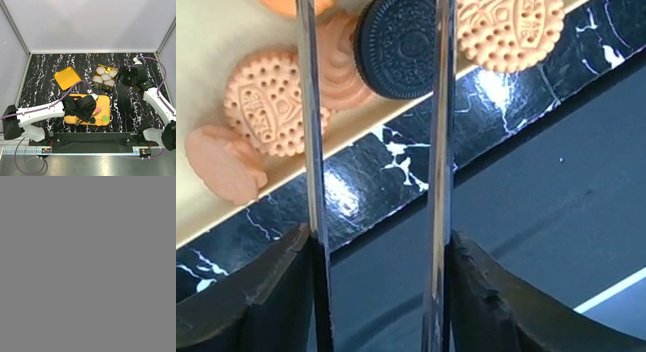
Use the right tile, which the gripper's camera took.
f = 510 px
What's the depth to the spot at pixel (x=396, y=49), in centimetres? 20.5 cm.
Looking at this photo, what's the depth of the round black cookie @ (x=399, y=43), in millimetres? 206 mm.
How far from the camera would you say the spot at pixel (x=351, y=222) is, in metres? 0.273 m.
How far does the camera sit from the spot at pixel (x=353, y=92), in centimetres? 21.6 cm.
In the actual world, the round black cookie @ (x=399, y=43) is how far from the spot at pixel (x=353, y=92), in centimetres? 2.9 cm.
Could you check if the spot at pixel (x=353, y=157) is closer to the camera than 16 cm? No.
